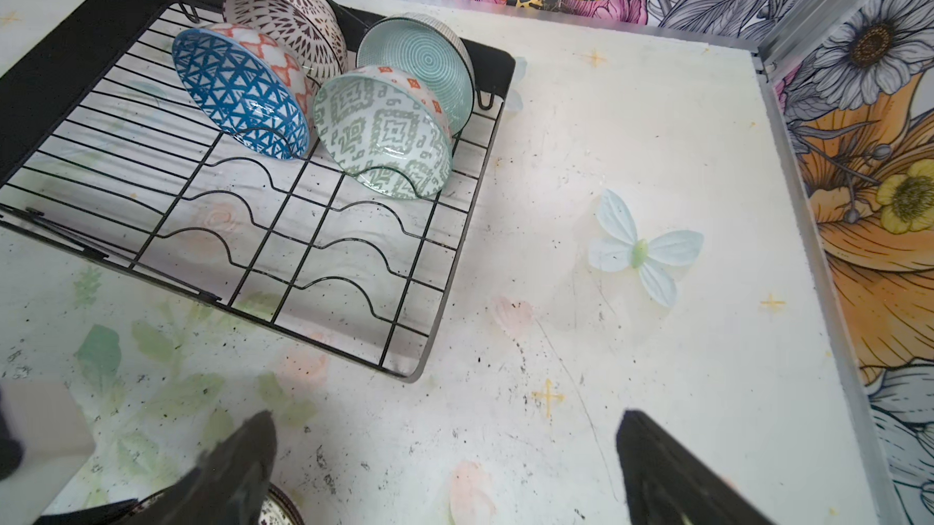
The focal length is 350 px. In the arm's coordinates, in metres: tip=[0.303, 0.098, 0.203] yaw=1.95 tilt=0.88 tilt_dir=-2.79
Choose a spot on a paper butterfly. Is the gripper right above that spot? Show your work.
Paper butterfly: at (641, 250)
Spot straight below the gripper: (438, 408)
Gap right in the image ≈ 0.195 m
Gap up in the image ≈ 0.126 m
Image right, in the arm's axes = (cos(yaw), sin(yaw)) = (cos(1.95), sin(1.95)) = (-0.370, 0.929)
Image up, in the arm's axes = (-sin(yaw), cos(yaw)) = (-0.929, -0.370)
Move = gap right × image right + gap up × image up = 0.195 × (-0.370, 0.929) + 0.126 × (-0.929, -0.370) = (-0.189, 0.135) m
Goal = tip + move = (0.303, 0.098) + (-0.189, 0.135) = (0.114, 0.233) m
Distance to move = √((-0.189)² + 0.135²) = 0.232 m
Lined up (within 0.02 m)? 0.232 ≥ 0.02, so no
